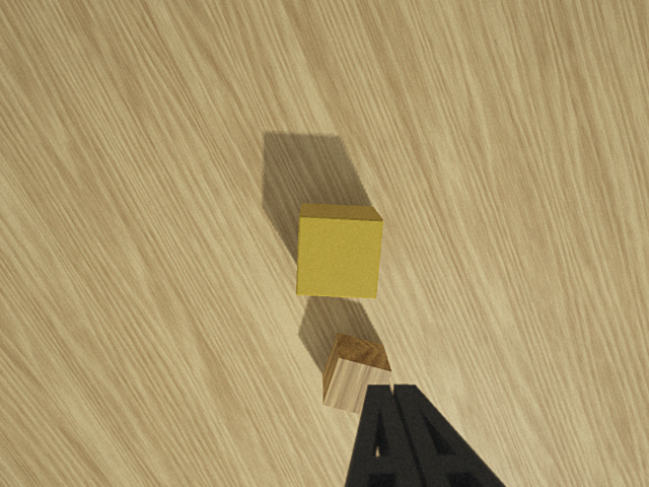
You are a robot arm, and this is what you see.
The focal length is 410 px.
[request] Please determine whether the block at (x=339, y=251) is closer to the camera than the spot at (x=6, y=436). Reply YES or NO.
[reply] YES
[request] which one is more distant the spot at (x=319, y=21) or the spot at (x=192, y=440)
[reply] spot at (x=192, y=440)
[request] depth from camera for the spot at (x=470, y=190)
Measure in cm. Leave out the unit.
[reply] 20.3
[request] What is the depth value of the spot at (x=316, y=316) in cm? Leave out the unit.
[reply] 21.9
